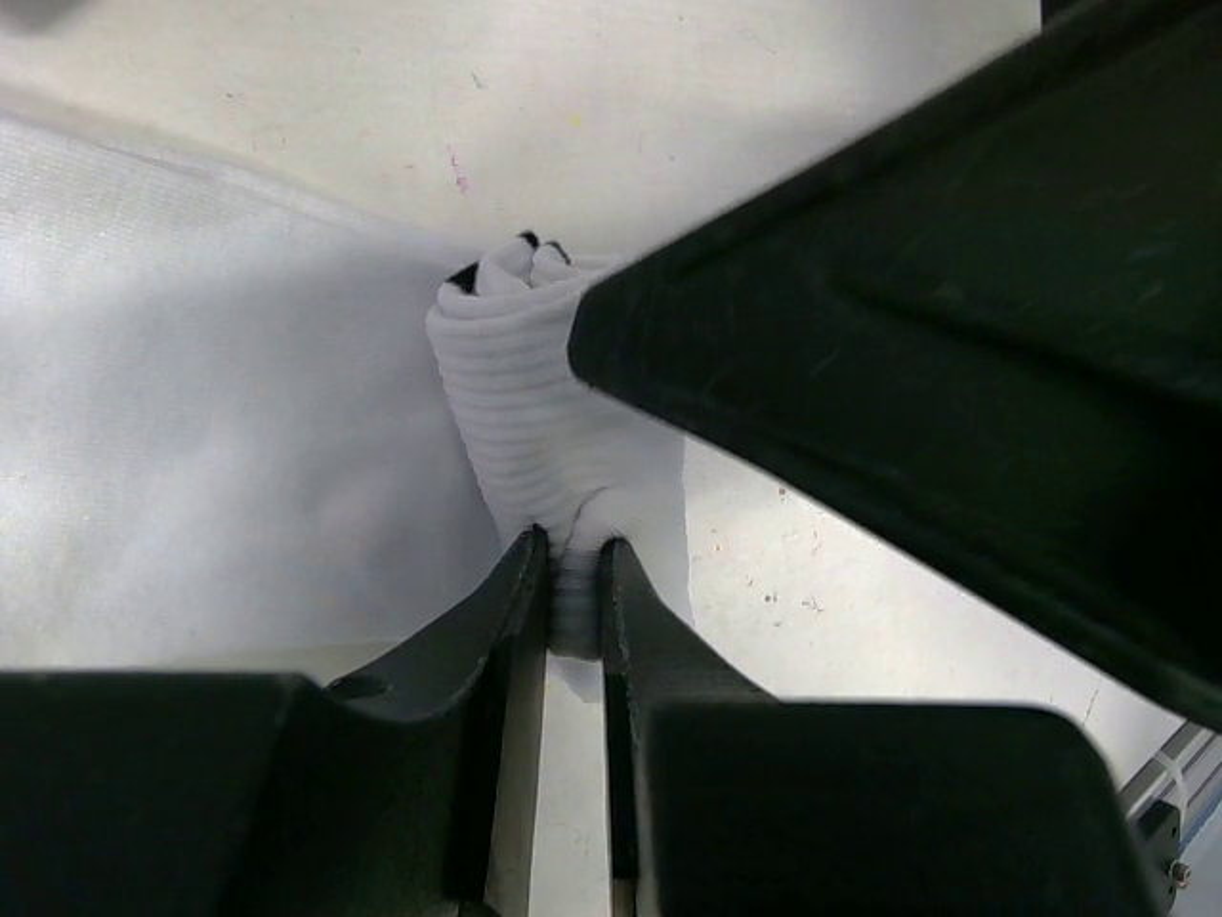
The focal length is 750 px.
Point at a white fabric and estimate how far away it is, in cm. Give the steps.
Position in the image: (235, 472)
Edge pixels: (249, 176), (249, 652)
Apparent span = 652 - 176 = 476 px
True span ≈ 8.6 cm
Distance from the camera = focal length · true span / apparent span = 750 · 8.6 / 476 = 13.6 cm
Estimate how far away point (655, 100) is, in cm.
17.5
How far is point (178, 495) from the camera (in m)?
0.129
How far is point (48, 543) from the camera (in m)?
0.119
